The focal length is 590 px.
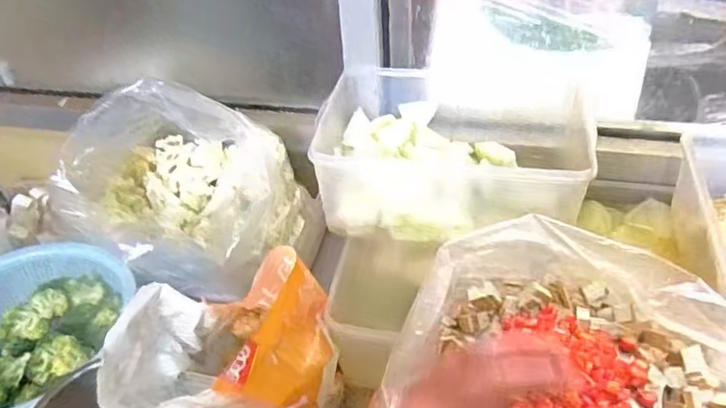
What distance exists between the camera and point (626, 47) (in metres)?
0.918

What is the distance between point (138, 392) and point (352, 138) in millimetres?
354

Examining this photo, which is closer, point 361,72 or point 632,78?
point 361,72

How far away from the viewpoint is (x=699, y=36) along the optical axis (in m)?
1.334

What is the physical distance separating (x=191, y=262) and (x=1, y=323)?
0.226 meters

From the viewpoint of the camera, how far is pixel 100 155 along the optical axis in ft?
2.335

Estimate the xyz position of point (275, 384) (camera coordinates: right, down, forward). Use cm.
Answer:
(-7.2, 14.9, 48.4)

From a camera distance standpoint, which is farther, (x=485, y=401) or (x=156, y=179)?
(x=156, y=179)

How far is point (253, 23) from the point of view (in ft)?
3.811

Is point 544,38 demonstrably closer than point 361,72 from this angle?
No

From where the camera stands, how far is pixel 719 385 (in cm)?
39.1

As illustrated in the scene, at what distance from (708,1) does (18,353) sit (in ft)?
4.942

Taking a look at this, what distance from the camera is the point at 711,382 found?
39.3 cm

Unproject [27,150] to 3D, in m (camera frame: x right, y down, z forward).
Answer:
(-0.575, -0.092, 1.008)

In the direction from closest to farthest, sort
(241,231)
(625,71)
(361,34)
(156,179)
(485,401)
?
(485,401) → (241,231) → (361,34) → (156,179) → (625,71)

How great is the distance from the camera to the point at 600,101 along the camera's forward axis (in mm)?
904

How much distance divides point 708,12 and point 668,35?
11.2 cm

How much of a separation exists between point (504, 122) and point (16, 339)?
592mm

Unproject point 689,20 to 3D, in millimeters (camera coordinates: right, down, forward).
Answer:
(758, -427, 1367)

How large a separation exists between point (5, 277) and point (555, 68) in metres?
0.808

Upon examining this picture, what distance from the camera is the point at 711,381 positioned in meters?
0.393

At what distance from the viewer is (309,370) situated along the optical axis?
51.1cm

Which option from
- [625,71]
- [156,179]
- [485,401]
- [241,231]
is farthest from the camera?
[625,71]
